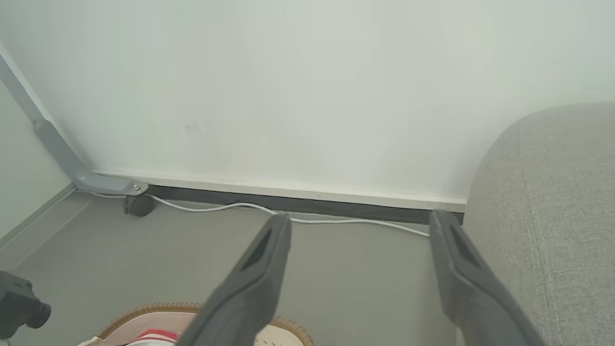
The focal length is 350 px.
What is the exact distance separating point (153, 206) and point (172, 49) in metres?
0.44

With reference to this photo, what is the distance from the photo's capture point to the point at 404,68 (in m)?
0.53

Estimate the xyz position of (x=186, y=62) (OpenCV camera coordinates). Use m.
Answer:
(-0.218, -0.202, 0.672)

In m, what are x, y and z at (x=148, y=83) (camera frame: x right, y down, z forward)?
(-0.315, -0.177, 0.740)

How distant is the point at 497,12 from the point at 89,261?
93.4 centimetres

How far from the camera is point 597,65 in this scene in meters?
0.42

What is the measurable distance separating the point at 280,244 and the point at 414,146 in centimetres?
55.5

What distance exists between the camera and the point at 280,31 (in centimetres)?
56.8

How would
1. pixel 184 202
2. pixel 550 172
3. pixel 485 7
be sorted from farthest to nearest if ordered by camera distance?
1. pixel 184 202
2. pixel 485 7
3. pixel 550 172

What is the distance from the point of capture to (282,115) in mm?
670

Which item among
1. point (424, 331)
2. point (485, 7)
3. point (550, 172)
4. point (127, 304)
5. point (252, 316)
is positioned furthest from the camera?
point (127, 304)

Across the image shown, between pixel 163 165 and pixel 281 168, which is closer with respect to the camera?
pixel 281 168

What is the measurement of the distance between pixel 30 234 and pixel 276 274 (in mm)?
1037

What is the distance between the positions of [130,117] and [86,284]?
0.37 m

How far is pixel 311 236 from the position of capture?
74.8cm

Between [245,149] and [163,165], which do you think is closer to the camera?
[245,149]

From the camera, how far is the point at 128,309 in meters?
0.69

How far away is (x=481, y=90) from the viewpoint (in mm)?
504

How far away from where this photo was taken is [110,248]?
0.85 meters

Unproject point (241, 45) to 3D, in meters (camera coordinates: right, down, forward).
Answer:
(-0.109, -0.215, 0.609)

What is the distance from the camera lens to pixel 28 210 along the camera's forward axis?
876 millimetres

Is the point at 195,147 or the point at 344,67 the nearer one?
the point at 344,67

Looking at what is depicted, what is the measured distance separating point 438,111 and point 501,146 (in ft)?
0.68
